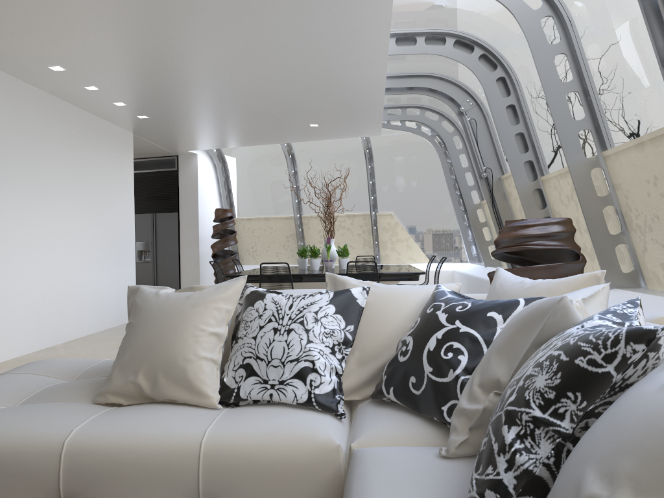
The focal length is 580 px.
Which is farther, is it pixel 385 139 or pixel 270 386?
pixel 385 139

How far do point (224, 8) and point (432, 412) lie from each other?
3608 mm

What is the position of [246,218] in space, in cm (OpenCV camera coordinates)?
(-177, -64, 1191)

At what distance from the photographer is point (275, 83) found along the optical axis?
6363mm

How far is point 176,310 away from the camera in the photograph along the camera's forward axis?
230 centimetres

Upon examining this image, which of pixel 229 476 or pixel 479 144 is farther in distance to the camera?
pixel 479 144

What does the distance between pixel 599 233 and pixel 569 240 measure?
92 cm

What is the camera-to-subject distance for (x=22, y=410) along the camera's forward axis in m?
2.15

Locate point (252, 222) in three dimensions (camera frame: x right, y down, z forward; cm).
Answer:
(-164, -56, 1191)

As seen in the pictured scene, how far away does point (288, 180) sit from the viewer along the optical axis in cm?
1149

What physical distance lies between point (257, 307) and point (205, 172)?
931 centimetres

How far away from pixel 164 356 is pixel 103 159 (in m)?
6.47

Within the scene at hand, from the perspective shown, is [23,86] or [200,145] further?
[200,145]

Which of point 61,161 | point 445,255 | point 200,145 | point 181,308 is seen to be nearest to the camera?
point 181,308

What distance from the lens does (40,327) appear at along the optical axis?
20.9 ft

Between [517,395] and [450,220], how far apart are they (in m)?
9.78

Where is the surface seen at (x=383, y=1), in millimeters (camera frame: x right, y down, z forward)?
(385, -1846, 4292)

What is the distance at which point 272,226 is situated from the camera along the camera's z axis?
465 inches

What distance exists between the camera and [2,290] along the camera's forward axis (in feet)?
18.7

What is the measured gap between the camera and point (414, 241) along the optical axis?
434 inches

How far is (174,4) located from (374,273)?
3.75m

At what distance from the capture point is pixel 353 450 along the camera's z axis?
5.80 feet

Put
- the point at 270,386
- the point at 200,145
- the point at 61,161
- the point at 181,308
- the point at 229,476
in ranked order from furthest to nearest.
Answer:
the point at 200,145 > the point at 61,161 > the point at 181,308 > the point at 270,386 > the point at 229,476
